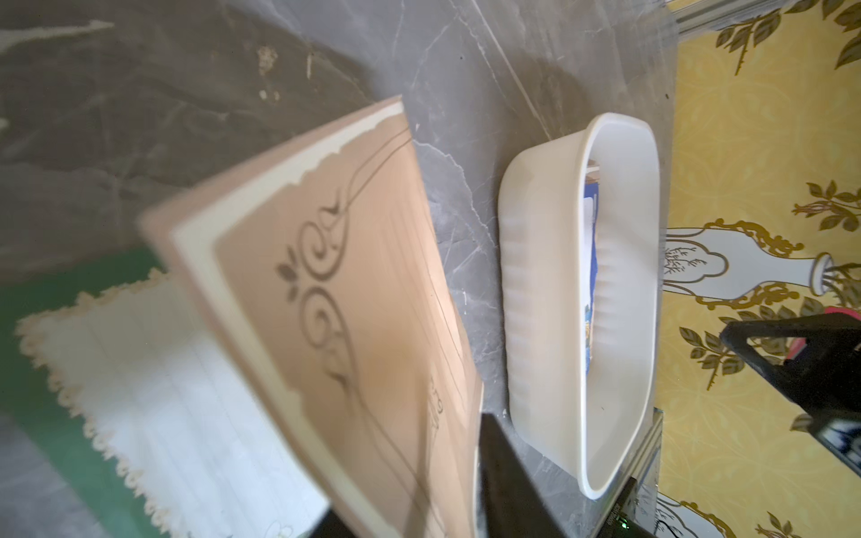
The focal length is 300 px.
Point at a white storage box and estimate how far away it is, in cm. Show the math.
Location: (578, 415)
Edge pixels: (578, 132), (580, 488)
Size in pixels = sqrt((580 - 578)^2 + (488 - 132)^2) = 356 px
Physical size: about 20.5 cm
Distance from the camera = focal length * physical size / size in pixels = 300 * 20.5 / 356 = 17.3 cm
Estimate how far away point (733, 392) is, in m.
0.571
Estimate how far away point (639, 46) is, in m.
0.399
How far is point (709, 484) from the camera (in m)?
0.608
